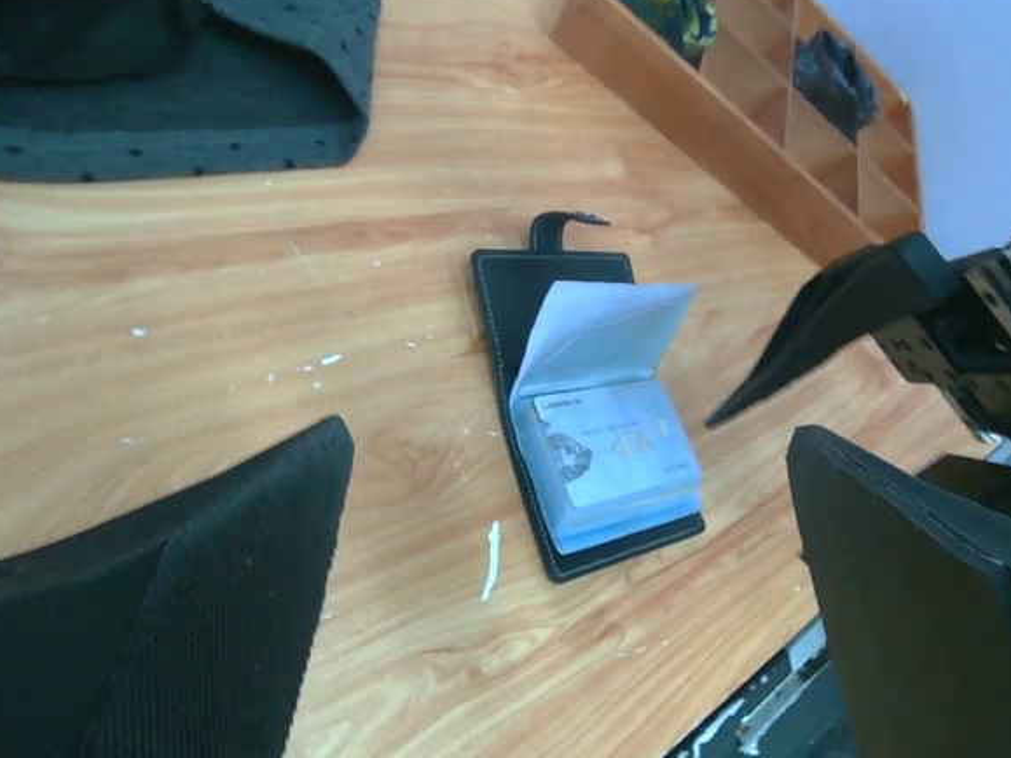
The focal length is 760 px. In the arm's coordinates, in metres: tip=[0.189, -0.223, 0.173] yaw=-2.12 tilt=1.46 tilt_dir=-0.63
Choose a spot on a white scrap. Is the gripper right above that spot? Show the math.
White scrap: at (493, 573)
Spot straight below the gripper: (292, 599)
Gap right in the image ≈ 0.080 m
Gap up in the image ≈ 0.023 m
Image right, in the arm's axes = (cos(yaw), sin(yaw)) = (cos(-2.12), sin(-2.12)) = (-0.522, -0.853)
Image up, in the arm's axes = (-sin(yaw), cos(yaw)) = (0.853, -0.522)
Move = gap right × image right + gap up × image up = 0.080 × (-0.522, -0.853) + 0.023 × (0.853, -0.522) = (-0.022, -0.080) m
Target = tip + move = (0.189, -0.223) + (-0.022, -0.080) = (0.167, -0.303) m
Distance to move = √((-0.022)² + (-0.080)²) = 0.083 m
Lined up (within 0.02 m)? 0.083 ≥ 0.02, so no
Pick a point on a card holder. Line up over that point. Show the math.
Card holder: at (517, 273)
Spot straight below the gripper: (292, 599)
Gap right in the image ≈ 0.068 m
Gap up in the image ≈ 0.163 m
Image right, in the arm's axes = (cos(yaw), sin(yaw)) = (cos(-2.12), sin(-2.12)) = (-0.522, -0.853)
Image up, in the arm's axes = (-sin(yaw), cos(yaw)) = (0.853, -0.522)
Move = gap right × image right + gap up × image up = 0.068 × (-0.522, -0.853) + 0.163 × (0.853, -0.522) = (0.104, -0.143) m
Target = tip + move = (0.189, -0.223) + (0.104, -0.143) = (0.293, -0.366) m
Distance to move = √(0.104² + (-0.143)²) = 0.177 m
Lined up before the move (within 0.02 m)? 0.177 ≥ 0.02, so no
